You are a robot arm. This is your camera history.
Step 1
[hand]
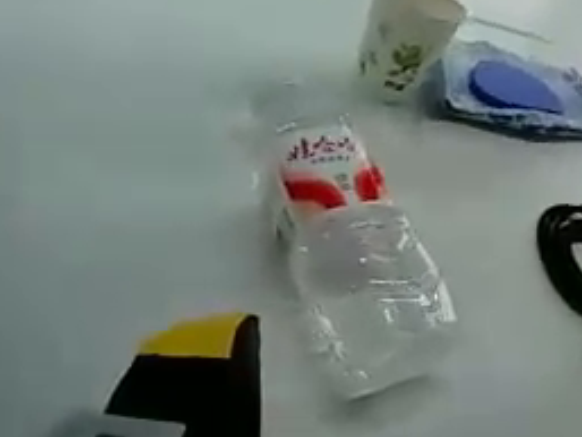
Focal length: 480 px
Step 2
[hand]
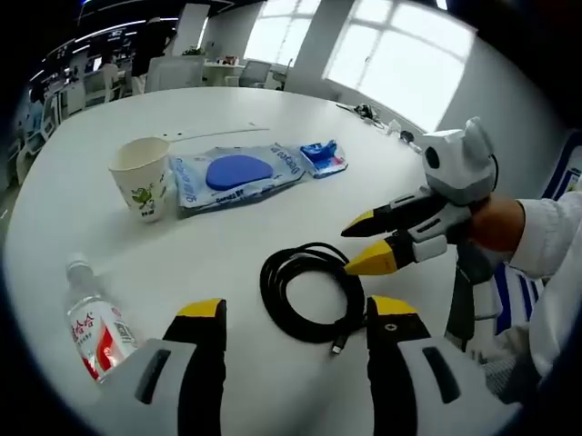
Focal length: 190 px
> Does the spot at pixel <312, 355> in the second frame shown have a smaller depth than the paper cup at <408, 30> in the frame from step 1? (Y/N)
Y
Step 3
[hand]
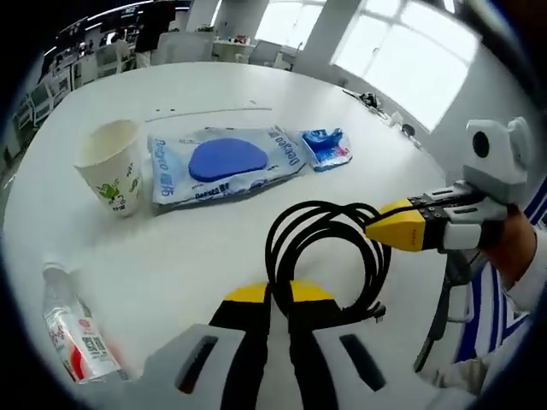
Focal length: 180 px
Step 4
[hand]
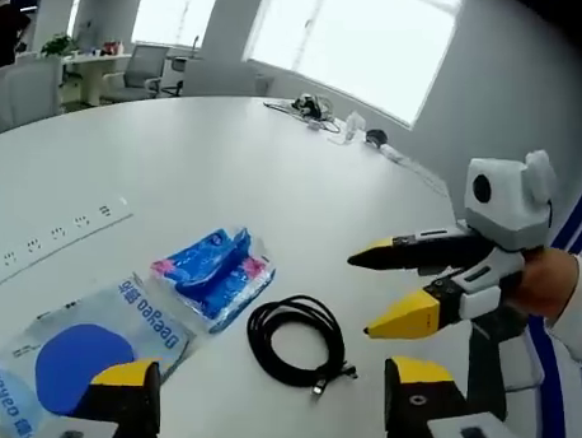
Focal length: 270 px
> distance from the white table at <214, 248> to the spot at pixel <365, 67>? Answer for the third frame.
273.0 centimetres
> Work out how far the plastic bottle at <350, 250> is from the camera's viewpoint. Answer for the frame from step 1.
19.3 centimetres
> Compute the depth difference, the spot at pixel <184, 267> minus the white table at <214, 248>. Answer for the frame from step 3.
-2.2 centimetres
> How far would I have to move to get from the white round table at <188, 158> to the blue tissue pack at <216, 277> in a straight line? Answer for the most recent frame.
34.7 centimetres
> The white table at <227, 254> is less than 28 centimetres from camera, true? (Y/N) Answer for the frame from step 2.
Y
